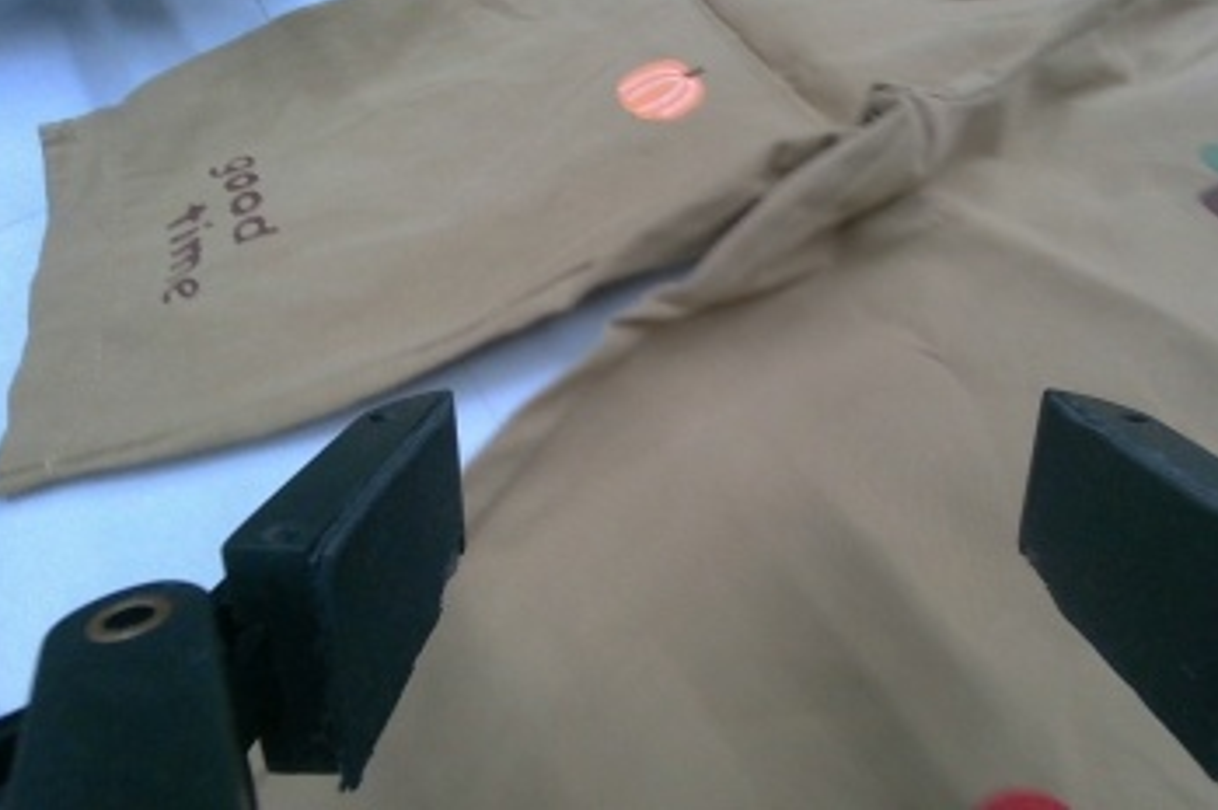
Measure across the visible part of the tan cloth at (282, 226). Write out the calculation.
True size ≈ 21.4 cm
Edge pixels: (27, 340), (726, 30)
Apparent size = √((726 - 27)² + (340 - 30)²) = 765 px
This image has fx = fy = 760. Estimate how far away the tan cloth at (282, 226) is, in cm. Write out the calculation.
Depth = focal length · true size / apparent size = 760 · 21.4 / 765 = 21.3 cm
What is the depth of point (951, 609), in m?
0.134
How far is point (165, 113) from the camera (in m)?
0.241
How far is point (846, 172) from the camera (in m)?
0.169
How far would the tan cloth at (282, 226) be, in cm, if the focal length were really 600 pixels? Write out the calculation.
Depth = focal length · true size / apparent size = 600 · 21.4 / 765 = 16.8 cm
